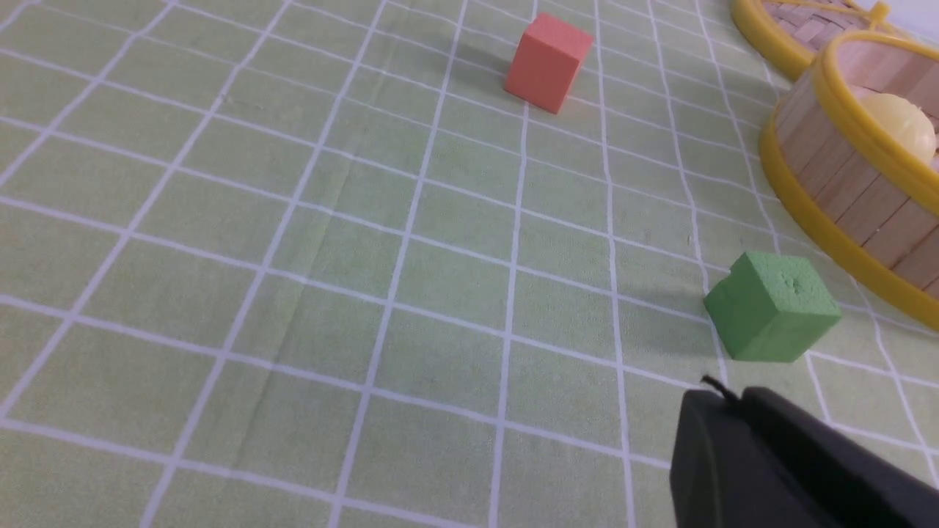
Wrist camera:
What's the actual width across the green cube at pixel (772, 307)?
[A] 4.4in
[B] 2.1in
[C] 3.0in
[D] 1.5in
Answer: B
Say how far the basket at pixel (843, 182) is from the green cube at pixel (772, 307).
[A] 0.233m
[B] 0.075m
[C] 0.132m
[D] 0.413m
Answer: C
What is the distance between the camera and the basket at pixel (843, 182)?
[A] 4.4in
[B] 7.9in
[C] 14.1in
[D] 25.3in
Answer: C
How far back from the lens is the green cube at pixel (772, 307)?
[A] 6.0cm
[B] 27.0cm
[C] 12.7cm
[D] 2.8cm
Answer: B
